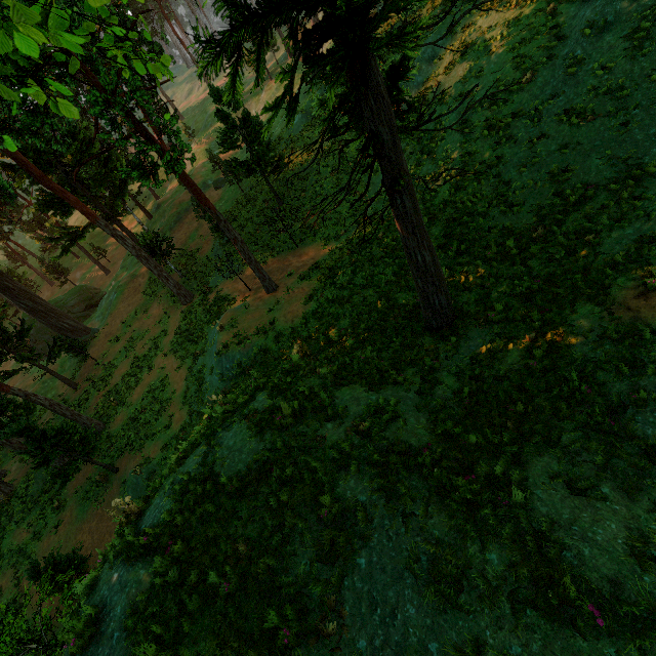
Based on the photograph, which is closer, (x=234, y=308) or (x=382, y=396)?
(x=382, y=396)

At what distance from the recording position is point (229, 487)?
680cm

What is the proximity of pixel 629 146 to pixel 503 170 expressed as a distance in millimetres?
3843

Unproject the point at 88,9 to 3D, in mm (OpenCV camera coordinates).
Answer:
(-2228, -2962, 3053)

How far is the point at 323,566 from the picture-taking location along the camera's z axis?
5055mm

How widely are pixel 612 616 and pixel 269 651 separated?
4257 millimetres

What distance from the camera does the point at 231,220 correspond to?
31281 mm

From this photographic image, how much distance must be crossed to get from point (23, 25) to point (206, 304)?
988 inches

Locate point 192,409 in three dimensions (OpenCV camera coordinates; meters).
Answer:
(-8.15, 4.89, 19.67)

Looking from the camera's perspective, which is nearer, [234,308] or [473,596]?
[473,596]

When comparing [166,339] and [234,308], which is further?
[166,339]

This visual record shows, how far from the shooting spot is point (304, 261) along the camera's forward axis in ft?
69.7

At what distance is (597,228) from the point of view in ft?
31.2

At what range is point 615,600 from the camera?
3.65 metres

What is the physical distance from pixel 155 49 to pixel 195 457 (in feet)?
113

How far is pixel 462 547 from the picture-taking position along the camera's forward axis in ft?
15.1

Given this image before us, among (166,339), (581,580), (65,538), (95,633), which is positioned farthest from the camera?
(166,339)

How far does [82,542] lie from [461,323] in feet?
72.8

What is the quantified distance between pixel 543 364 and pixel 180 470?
9518 mm

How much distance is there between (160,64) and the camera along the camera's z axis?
3314 millimetres

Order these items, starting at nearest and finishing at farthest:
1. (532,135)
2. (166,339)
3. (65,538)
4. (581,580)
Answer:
(581,580)
(532,135)
(65,538)
(166,339)

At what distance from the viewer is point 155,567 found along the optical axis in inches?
239

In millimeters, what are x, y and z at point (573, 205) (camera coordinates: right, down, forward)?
(7841, -3912, 10477)
